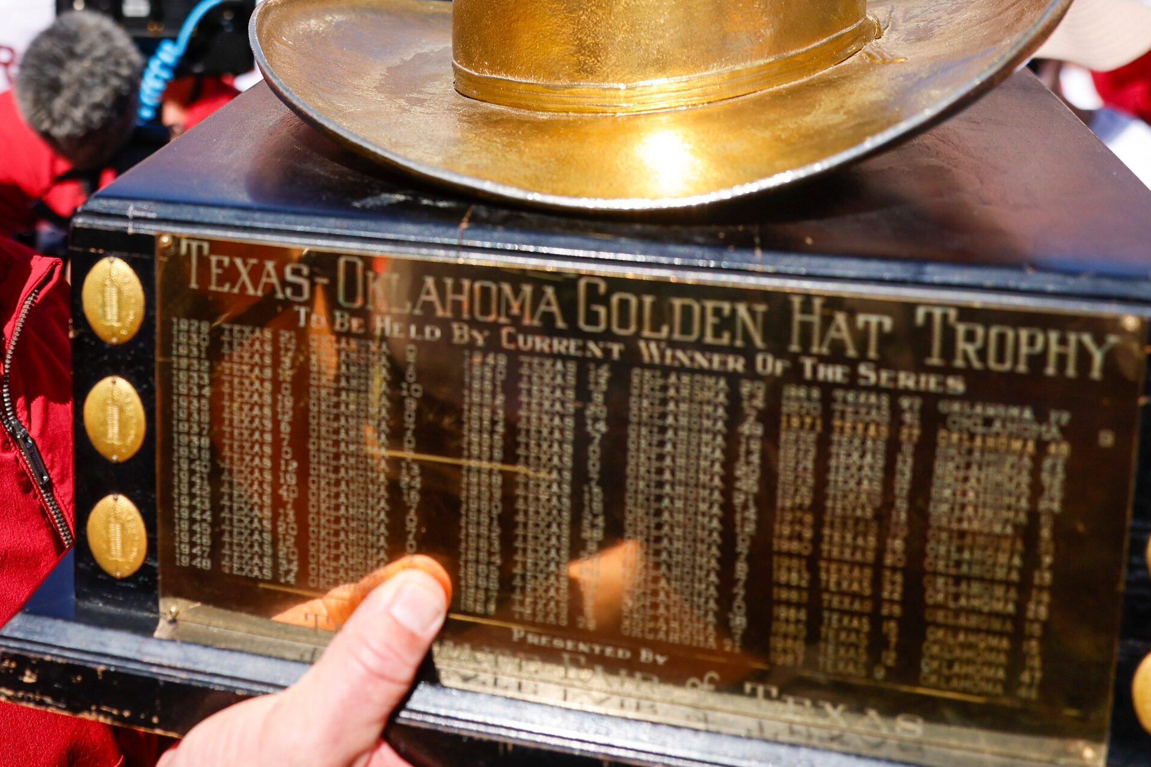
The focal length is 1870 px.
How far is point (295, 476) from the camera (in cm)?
76.8
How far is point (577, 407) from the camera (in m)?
0.732
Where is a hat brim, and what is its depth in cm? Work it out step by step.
Pixel: (692, 143)
Edge pixels: (306, 116), (1051, 29)
Size in the image = √((1051 - 306)² + (116 - 29)²) = 750 px
Physical size ≈ 30.5 cm
Distance from the camera = focal length · physical size / size in the image = 1870 · 30.5 / 750 = 76.0 cm
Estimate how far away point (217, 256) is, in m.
0.759
